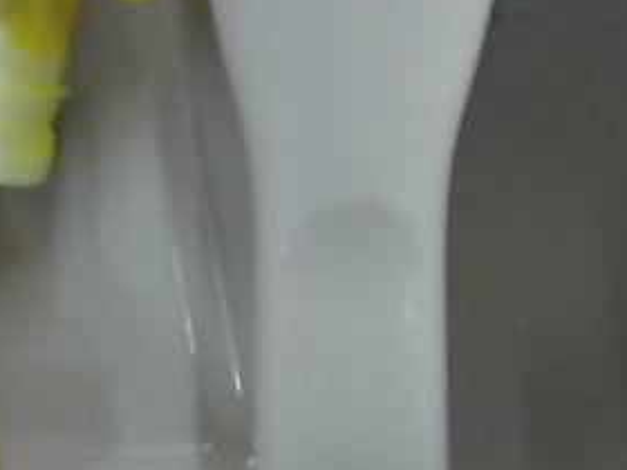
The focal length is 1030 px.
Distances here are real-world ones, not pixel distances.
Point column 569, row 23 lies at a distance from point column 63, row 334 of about 107 mm.
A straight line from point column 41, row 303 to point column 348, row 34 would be 107 mm long.
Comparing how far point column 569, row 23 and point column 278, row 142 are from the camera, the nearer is point column 278, row 142.
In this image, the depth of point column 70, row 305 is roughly 194 mm.
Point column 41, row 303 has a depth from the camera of 195 mm.
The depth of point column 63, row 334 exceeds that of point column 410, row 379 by 81 mm.
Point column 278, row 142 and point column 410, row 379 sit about 30 mm from each other.
